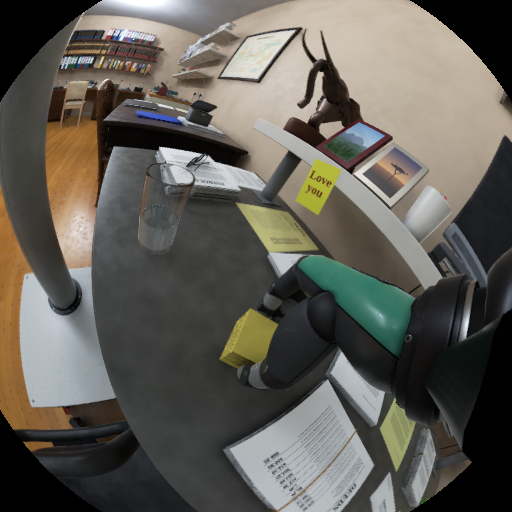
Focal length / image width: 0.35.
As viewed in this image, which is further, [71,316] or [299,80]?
[299,80]

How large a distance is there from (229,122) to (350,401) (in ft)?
5.774

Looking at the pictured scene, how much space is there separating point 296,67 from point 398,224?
1.247 meters

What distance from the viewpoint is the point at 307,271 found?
129 mm

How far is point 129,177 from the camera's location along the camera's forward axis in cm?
37.4

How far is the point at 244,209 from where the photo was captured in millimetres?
560

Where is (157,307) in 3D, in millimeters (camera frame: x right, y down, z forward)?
(-142, 74, 226)

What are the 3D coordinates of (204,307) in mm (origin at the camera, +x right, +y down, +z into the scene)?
(-81, 81, 269)

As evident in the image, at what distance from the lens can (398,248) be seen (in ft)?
0.878

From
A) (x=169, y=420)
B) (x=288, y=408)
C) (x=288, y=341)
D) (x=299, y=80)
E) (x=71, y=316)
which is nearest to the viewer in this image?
(x=288, y=341)

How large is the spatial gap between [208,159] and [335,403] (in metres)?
0.806

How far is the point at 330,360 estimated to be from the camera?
1.033 feet

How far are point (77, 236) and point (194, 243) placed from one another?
1.148m

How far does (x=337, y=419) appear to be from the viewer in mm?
198

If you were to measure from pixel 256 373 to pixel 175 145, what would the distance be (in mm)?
1045

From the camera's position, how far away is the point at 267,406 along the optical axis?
19.8 centimetres

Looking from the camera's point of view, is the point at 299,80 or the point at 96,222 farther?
the point at 299,80

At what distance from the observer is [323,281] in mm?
103

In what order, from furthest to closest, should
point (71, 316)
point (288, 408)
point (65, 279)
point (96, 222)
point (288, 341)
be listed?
point (71, 316), point (65, 279), point (96, 222), point (288, 408), point (288, 341)

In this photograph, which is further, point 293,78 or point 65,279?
point 293,78

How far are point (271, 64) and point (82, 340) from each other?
6.234 feet

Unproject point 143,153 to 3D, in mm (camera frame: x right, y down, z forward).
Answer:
(-414, -377, 497)

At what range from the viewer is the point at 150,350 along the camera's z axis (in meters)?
0.180
